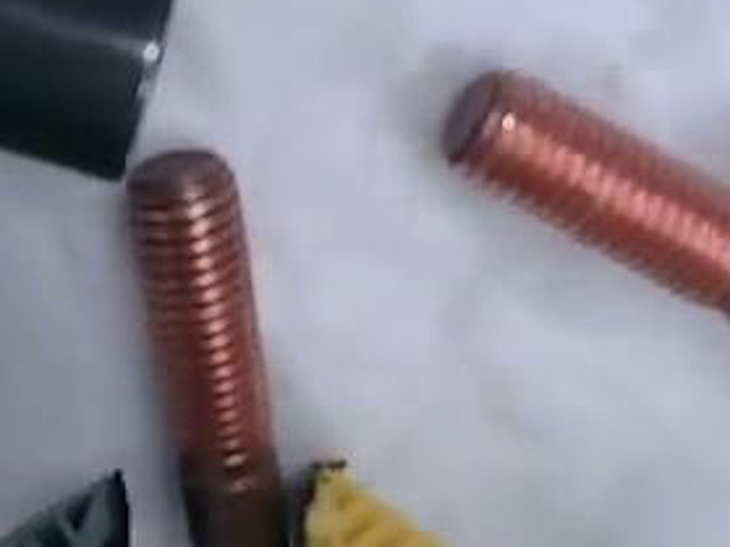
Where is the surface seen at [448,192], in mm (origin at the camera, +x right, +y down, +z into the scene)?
(8, -7, 111)

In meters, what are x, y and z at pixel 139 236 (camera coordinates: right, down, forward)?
(-0.020, -0.003, 0.102)

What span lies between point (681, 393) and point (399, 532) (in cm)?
3.3

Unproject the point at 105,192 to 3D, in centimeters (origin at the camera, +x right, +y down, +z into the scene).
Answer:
(-2.4, -0.8, 10.7)

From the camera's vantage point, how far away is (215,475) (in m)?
0.109

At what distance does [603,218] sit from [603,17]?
0.017 meters

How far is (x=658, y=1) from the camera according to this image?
0.345 ft

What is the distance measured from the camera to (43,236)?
0.108m

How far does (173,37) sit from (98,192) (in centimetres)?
1.6

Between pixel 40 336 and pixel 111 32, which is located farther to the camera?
pixel 40 336

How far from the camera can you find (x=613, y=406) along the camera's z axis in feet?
0.404

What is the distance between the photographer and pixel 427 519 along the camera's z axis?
5.00 inches

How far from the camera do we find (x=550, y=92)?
104 millimetres

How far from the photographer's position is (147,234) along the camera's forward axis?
0.334 feet

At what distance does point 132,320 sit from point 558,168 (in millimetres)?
42

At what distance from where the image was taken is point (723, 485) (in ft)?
0.423

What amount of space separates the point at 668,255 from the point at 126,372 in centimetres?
5.2

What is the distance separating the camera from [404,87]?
106 millimetres

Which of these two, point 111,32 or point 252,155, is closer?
point 111,32
